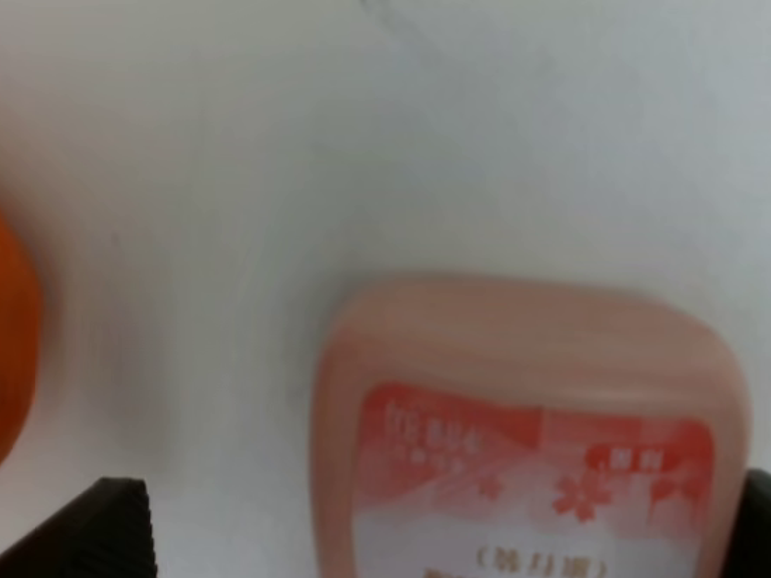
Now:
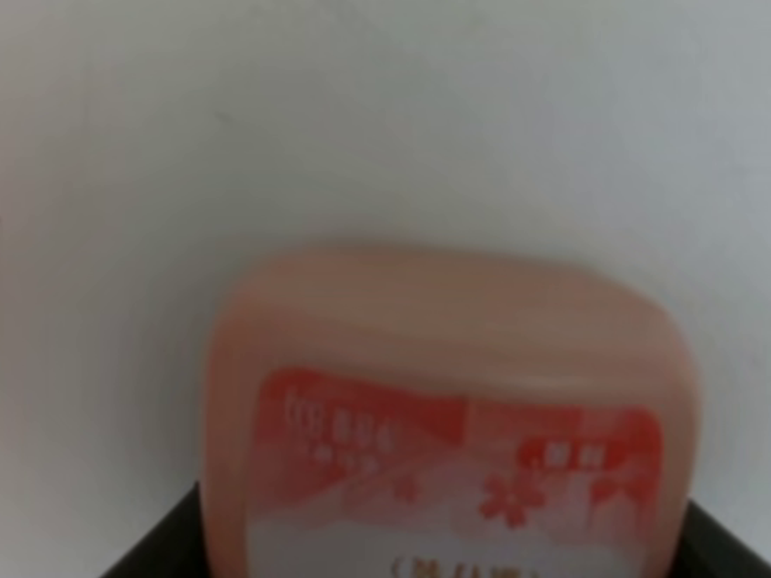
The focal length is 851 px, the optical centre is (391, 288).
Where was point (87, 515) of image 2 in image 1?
[181, 501]
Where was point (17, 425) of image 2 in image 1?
[122, 419]
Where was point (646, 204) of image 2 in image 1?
[688, 225]
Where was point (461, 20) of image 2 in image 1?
[526, 65]
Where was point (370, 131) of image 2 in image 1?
[443, 161]
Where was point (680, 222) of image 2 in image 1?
[719, 241]
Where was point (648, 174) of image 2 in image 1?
[690, 199]
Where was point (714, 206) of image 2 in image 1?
[749, 228]
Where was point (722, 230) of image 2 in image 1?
[756, 249]
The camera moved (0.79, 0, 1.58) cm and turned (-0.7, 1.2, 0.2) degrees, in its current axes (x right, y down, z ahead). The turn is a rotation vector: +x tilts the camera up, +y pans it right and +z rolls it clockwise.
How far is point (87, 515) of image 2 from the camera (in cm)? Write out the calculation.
In image 1: (181, 501)
Lens distortion: small
With the camera's turn undone = (181, 501) rotated by (0.7, -1.2, -0.2) degrees = (163, 492)
Disparity in x = 163 - 87 = 76 px
Pixels from centre = 163 - 391 = -228 px
Depth = (focal length * move right - pixels from centre * move ahead) / disparity = (851 * 0.79 - (-228) * 1.58) / 76 = (672.29 - (-360.24)) / 76 = 1032.53 / 76 = 13.6 cm
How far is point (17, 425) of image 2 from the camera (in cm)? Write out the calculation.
In image 1: (122, 419)
Lens distortion: small
With the camera's turn undone = (122, 419) rotated by (0.7, -1.2, -0.2) degrees = (103, 410)
Disparity in x = 103 - 17 = 86 px
Pixels from centre = 103 - 391 = -288 px
Depth = (focal length * move right - pixels from centre * move ahead) / disparity = (851 * 0.79 - (-288) * 1.58) / 86 = (672.29 - (-455.04)) / 86 = 1127.33 / 86 = 13.1 cm
